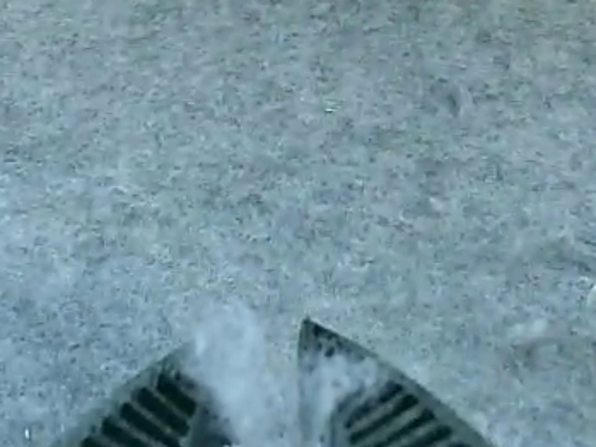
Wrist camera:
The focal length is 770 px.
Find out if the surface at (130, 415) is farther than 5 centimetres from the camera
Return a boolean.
True
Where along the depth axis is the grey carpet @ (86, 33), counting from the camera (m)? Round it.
The grey carpet @ (86, 33) appears at a camera distance of 0.26 metres.
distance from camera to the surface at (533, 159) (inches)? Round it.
The range from the camera to the surface at (533, 159) is 9 inches.
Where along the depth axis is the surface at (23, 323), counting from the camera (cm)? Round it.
In this image, the depth of the surface at (23, 323) is roughly 20 centimetres.
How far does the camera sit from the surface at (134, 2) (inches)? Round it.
The estimated depth of the surface at (134, 2) from the camera is 11 inches.
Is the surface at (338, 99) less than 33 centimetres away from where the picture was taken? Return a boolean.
True
